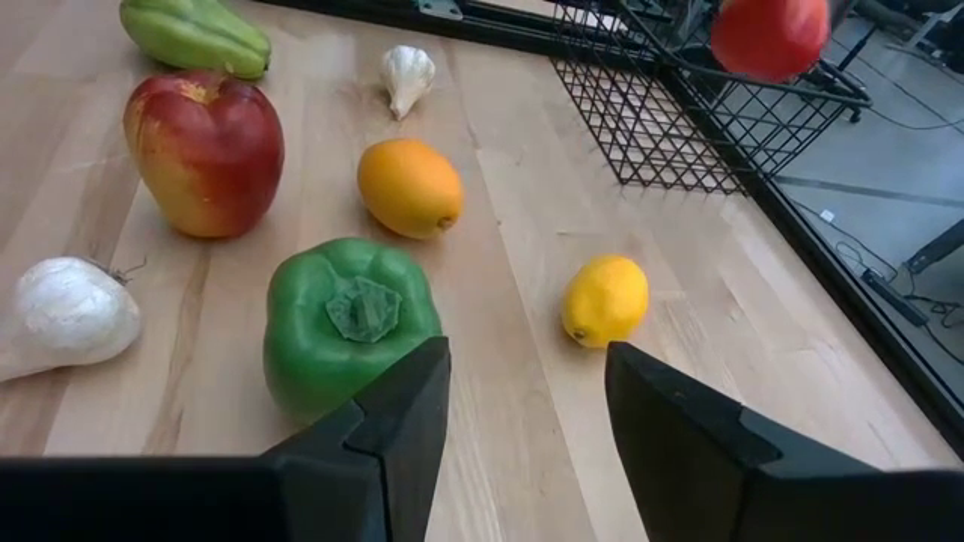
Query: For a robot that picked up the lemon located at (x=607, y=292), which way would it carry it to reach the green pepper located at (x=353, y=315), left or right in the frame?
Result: Left
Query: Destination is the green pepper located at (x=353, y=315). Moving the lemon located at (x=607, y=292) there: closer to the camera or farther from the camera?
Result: Closer
